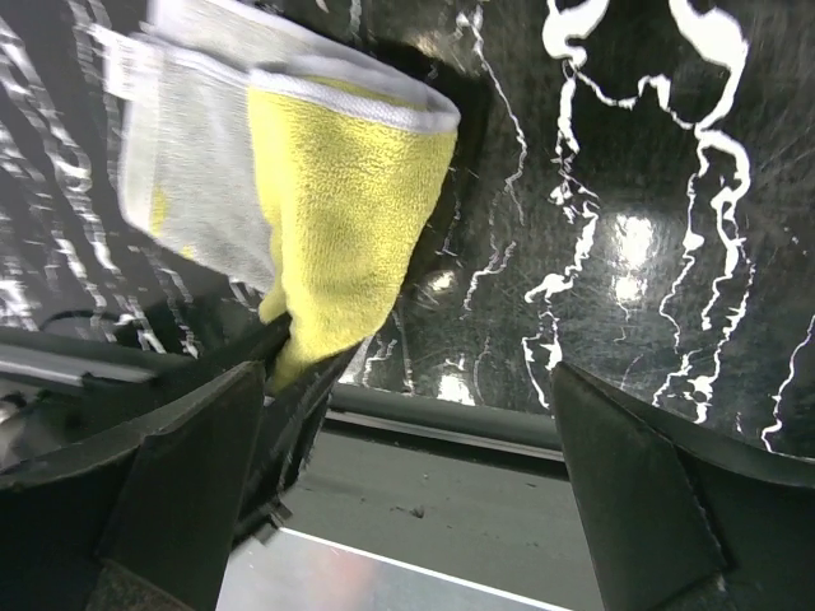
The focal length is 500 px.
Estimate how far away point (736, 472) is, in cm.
6.8
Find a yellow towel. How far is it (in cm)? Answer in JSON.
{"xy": [352, 140], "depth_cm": 16.9}
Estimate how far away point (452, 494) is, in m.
0.315
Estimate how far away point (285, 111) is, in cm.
16.5
